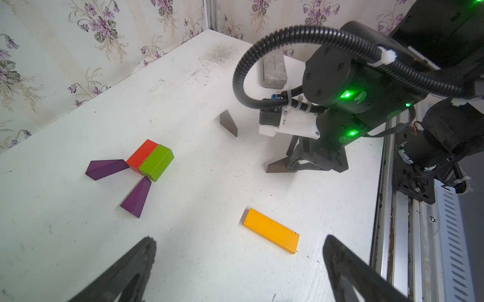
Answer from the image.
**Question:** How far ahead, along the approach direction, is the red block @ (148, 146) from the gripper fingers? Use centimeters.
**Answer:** 24.5

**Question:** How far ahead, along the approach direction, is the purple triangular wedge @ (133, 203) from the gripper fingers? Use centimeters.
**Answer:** 15.0

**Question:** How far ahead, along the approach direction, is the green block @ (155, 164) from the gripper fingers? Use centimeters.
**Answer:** 21.2

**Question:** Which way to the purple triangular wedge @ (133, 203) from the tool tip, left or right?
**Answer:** left

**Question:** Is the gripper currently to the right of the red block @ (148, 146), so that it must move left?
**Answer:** yes

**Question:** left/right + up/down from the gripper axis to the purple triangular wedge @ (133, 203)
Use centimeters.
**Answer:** left 17.4, then down 11.5

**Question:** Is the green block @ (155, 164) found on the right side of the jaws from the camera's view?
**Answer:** no

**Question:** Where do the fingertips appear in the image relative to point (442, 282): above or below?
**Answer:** above

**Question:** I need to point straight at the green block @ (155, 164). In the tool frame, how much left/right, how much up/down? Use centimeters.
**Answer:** left 15.8, then down 8.2

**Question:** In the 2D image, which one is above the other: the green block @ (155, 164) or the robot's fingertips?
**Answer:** the green block @ (155, 164)

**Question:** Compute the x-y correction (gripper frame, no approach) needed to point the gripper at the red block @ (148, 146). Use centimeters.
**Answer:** left 18.2, then down 6.3

